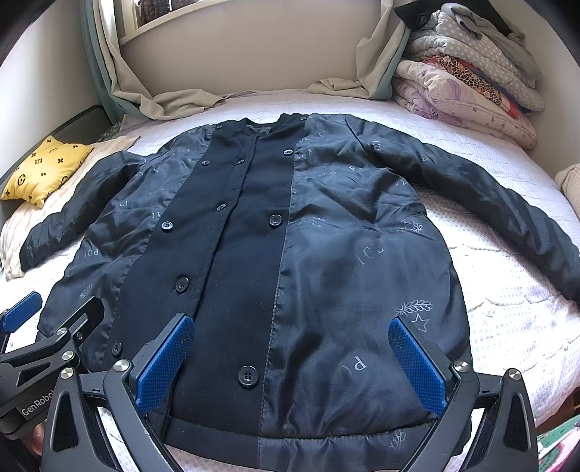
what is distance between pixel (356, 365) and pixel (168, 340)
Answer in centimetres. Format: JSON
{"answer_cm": 11.2}
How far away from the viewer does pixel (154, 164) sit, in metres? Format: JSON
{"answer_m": 0.363}
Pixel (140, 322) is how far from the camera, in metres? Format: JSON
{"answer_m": 0.164}
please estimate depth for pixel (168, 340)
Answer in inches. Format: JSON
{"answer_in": 3.3}
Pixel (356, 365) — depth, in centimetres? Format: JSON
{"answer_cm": 12.7}
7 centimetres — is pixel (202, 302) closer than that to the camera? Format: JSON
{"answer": false}
